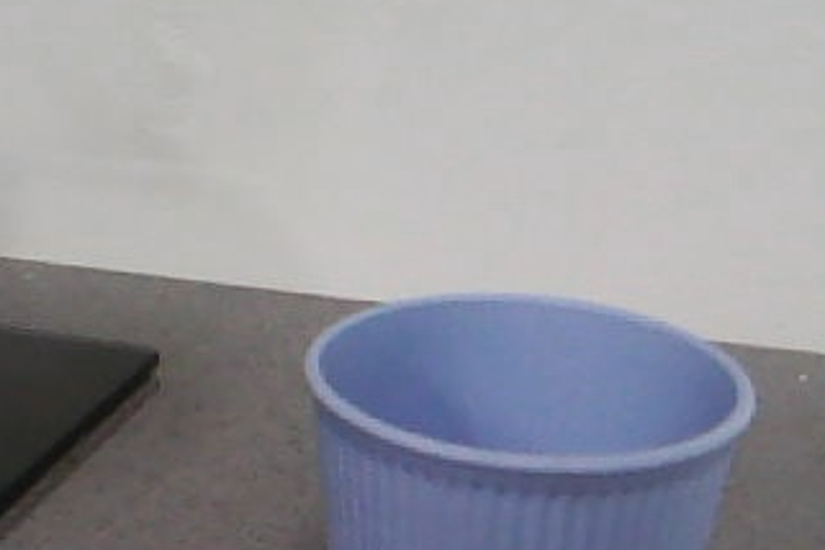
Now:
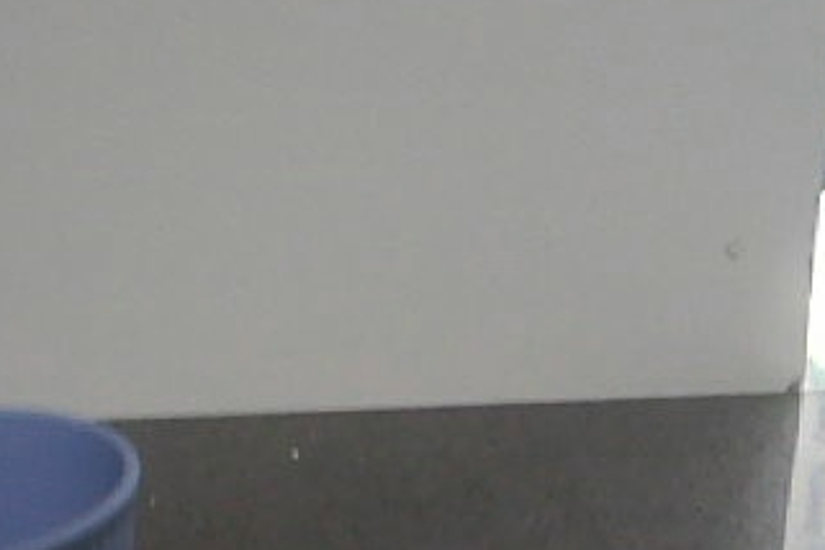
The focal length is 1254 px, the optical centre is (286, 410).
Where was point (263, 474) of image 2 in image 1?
hidden
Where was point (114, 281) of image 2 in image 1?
[612, 187]
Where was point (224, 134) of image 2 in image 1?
[768, 42]
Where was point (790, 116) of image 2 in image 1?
out of view
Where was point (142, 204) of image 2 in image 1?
[660, 109]
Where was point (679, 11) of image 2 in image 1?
out of view
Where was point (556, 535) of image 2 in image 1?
out of view
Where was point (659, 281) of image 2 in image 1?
out of view
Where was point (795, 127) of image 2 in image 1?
out of view
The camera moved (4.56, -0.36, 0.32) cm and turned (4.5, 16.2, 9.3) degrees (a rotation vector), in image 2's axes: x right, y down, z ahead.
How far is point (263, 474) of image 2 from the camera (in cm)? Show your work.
Same point in image 1: hidden, so can't triangulate
Estimated depth ≈ 50.4 cm
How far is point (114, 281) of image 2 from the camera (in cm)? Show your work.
Same point in image 1: (612, 187)
Lens distortion: small
Without the rotation = (612, 187) rotated by (-4.5, -16.2, -9.3) degrees = (220, 273)
Disparity in x = 220 - 114 = 106 px
Pixels from centre = 220 - 286 = -66 px
Depth = (focal length * move right - pixels from centre * move ahead) / disparity = (1254 * 4.56 - (-66) * 0.32) / 106 = (5718.24 - (-21.12)) / 106 = 5739.36 / 106 = 54.1 cm
